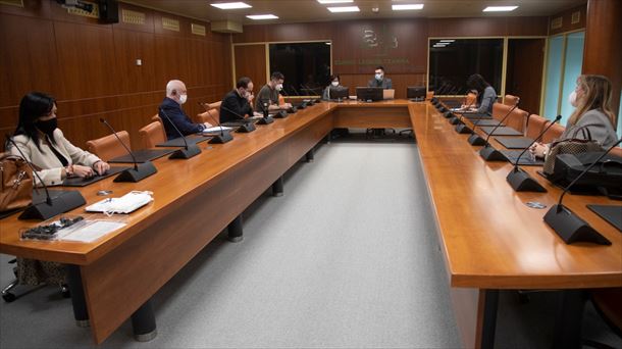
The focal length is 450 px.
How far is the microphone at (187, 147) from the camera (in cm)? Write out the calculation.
Opposite edges: (162, 111), (201, 152)
Physical size parallel to the image plane ~ 39.9 cm
Size in pixels = sqrt((201 - 162)**2 + (152 - 111)**2) = 57 px
Distance from the camera = focal length * physical size / size in pixels = 450 * 39.9 / 57 = 315.0 cm
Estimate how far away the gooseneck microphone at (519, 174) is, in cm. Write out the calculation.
Opposite edges: (557, 115), (540, 192)
Physical size parallel to the image plane ~ 38.4 cm
Size in pixels = sqrt((557 - 540)**2 + (192 - 115)**2) = 79 px
Distance from the camera = focal length * physical size / size in pixels = 450 * 38.4 / 79 = 218.7 cm
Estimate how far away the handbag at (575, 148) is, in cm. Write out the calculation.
Opposite edges: (541, 174), (601, 144)
Physical size parallel to the image plane ~ 33.5 cm
Size in pixels = sqrt((601 - 541)**2 + (174 - 144)**2) = 67 px
Distance from the camera = focal length * physical size / size in pixels = 450 * 33.5 / 67 = 225.0 cm
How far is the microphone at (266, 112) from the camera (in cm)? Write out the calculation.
Opposite edges: (262, 102), (266, 124)
Physical size parallel to the image plane ~ 26.2 cm
Size in pixels = sqrt((266 - 262)**2 + (124 - 102)**2) = 22 px
Distance from the camera = focal length * physical size / size in pixels = 450 * 26.2 / 22 = 535.9 cm
